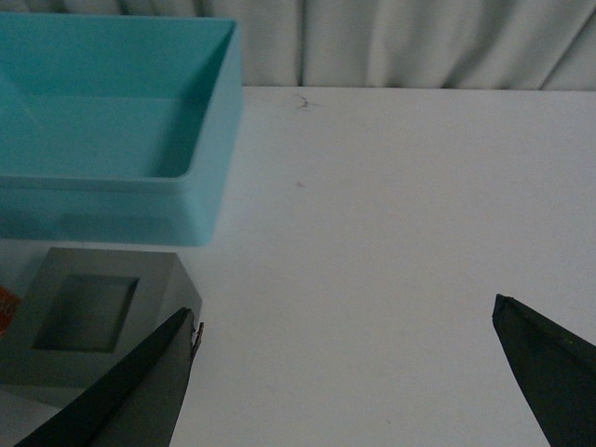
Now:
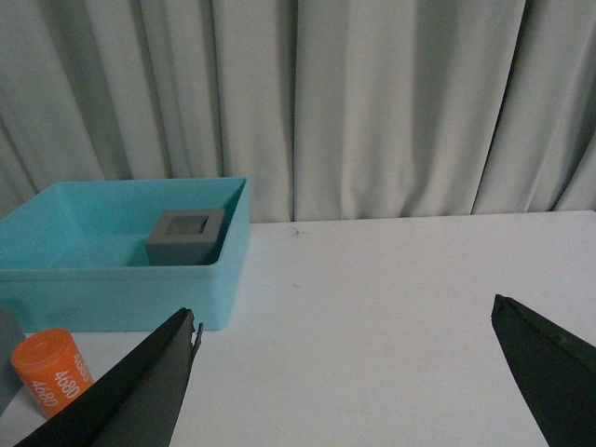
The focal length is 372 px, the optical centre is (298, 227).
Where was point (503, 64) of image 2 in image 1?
out of view
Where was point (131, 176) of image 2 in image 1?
[66, 7]
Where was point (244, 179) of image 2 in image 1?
[232, 22]
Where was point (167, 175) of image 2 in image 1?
[120, 7]
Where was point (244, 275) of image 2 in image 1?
[234, 165]
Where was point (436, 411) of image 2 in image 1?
[465, 374]
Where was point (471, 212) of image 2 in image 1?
[541, 87]
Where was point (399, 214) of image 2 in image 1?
[444, 84]
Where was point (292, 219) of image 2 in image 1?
[300, 82]
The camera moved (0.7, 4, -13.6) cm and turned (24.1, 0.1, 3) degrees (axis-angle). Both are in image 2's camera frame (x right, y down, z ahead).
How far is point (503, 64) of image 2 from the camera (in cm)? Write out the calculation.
In image 1: out of view, so can't triangulate
Depth: about 50.9 cm
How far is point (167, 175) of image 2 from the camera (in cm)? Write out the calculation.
In image 1: (120, 7)
Lens distortion: small
With the camera's turn undone = (120, 7) rotated by (-24.1, -0.1, -3) degrees = (136, 192)
Shift in x = 136 - 167 = -31 px
Pixels from centre = 136 - 298 = -162 px
Depth = (focal length * move right - pixels from centre * move ahead) / shift = (372 * 0.7 - (-162) * (-13.6)) / (-31) = (260.4 - 2203.2) / (-31) = -1942.8 / (-31) = 62.7 cm
